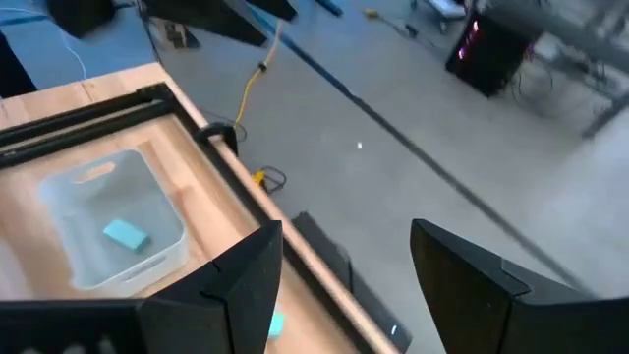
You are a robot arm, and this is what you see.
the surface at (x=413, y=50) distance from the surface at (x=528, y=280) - 3.04 m
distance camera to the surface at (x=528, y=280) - 0.07 m
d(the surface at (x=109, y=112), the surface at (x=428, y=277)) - 0.72 m
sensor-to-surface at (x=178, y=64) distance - 2.17 m
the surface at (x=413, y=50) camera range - 2.78 m
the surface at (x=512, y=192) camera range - 1.91 m
